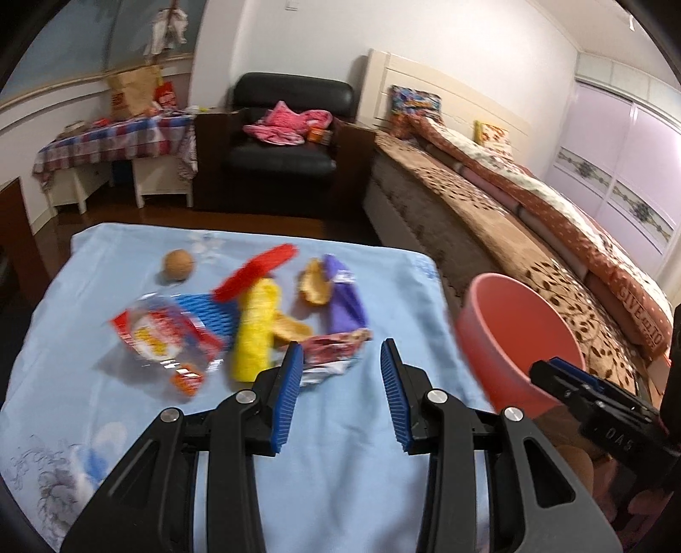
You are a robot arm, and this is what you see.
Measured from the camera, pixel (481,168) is 0.875 meters away.
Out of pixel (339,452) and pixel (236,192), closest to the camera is pixel (339,452).
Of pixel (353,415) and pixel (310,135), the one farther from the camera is pixel (310,135).
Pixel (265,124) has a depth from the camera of 1.249 meters.
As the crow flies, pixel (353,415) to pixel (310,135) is 1.524 meters.
